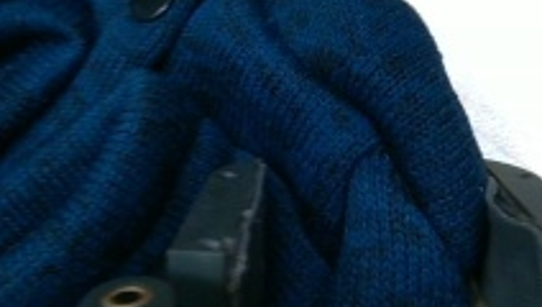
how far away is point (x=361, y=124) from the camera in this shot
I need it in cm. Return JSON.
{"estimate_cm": 8.5}
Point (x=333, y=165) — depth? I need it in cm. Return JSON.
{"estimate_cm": 8.4}
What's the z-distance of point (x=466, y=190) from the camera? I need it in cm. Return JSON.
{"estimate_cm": 8.0}
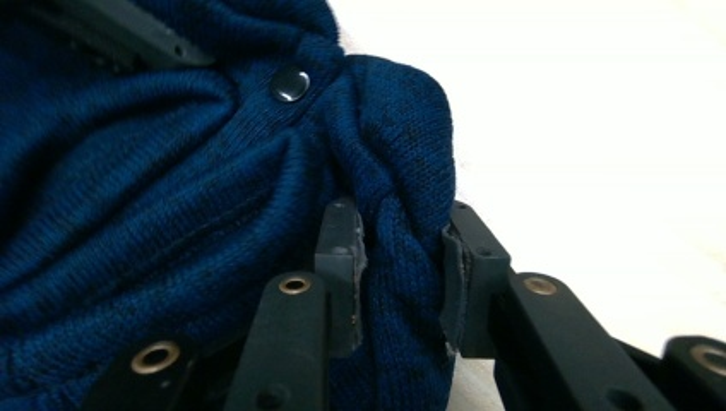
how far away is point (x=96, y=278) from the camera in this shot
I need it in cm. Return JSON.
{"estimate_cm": 7.9}
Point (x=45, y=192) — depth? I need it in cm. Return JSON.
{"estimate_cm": 8.5}
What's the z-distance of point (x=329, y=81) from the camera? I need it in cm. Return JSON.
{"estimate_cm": 9.5}
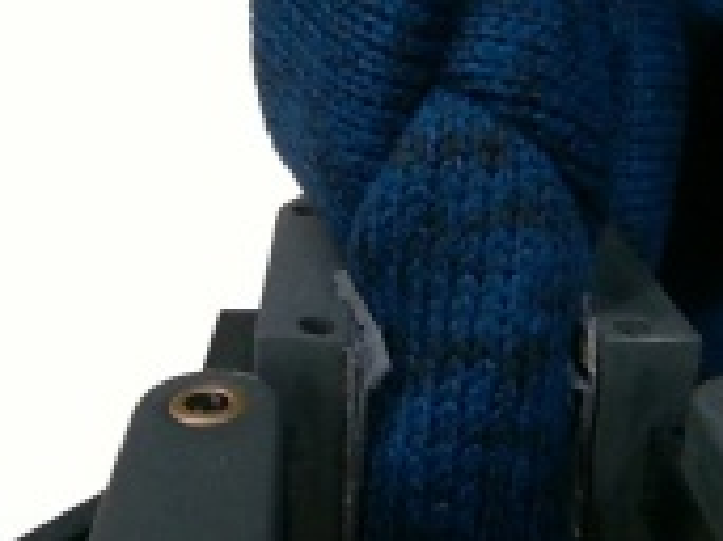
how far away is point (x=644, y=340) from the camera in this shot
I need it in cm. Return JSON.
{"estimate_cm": 8.0}
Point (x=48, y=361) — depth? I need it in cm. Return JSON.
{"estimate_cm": 24.1}
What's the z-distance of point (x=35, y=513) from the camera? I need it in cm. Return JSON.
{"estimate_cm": 21.7}
